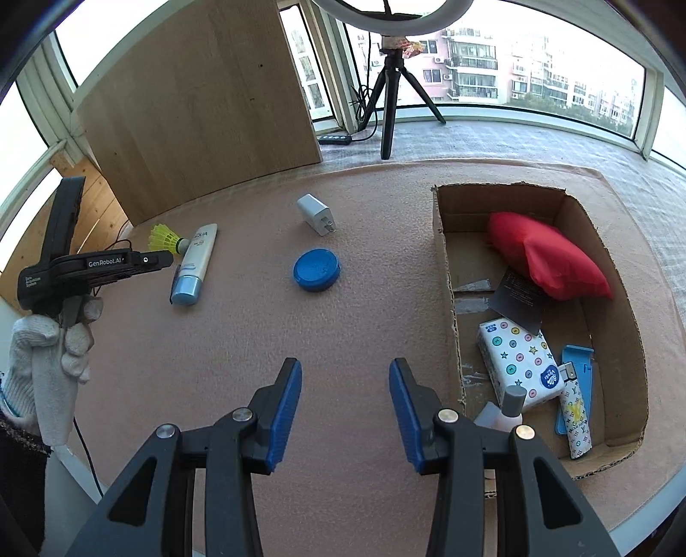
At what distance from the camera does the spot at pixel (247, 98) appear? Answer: The camera is 12.8 inches from the spot at pixel (247, 98).
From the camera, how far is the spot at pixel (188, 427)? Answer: I'd estimate 8.8 inches.
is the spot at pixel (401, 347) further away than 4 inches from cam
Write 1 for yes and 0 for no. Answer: 1
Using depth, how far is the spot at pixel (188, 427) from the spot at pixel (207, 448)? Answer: Approximately 8.8 inches.
